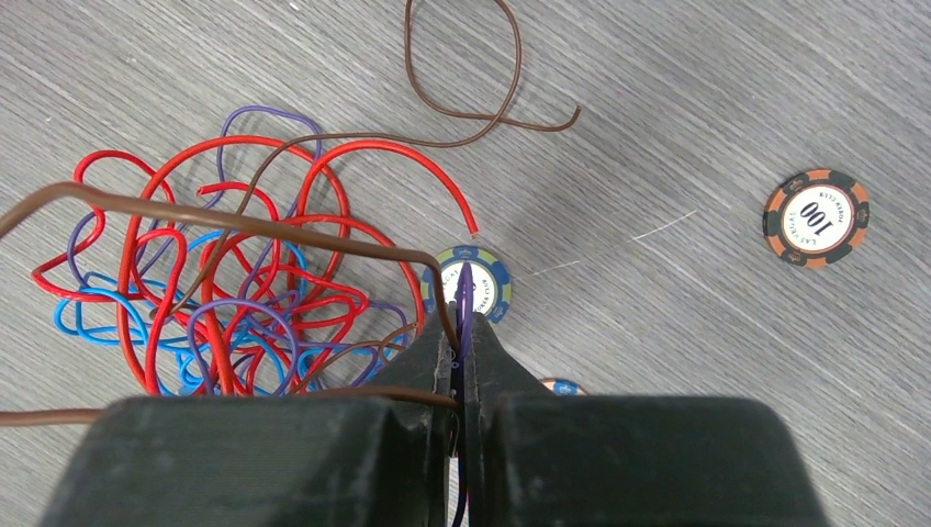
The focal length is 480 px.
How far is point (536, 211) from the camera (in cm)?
20.4
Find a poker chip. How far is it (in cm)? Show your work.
Location: (816, 214)
Edges: (763, 218), (868, 218)
Size in the image = 868 - 763 = 105 px
Actual size ≈ 4.2 cm
Depth = focal length × actual size / size in the image = 480 × 4.2 / 105 = 19.2 cm
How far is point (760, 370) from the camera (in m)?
0.210
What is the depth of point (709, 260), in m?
0.203
